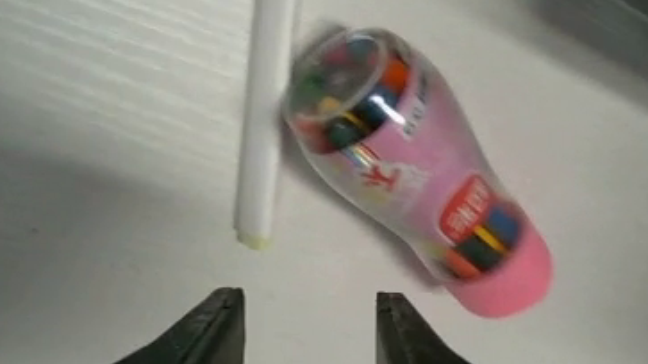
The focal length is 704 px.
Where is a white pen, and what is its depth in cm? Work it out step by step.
Position in the image: (266, 61)
Opposite edges: (249, 52), (292, 56)
Size in pixels = √((292 - 249)² + (56 - 52)²) = 43 px
True size ≈ 1.4 cm
Depth = focal length × true size / size in pixels = 704 × 1.4 / 43 = 22.9 cm
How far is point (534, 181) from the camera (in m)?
0.30
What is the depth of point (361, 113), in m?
0.20
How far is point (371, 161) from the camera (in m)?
0.21
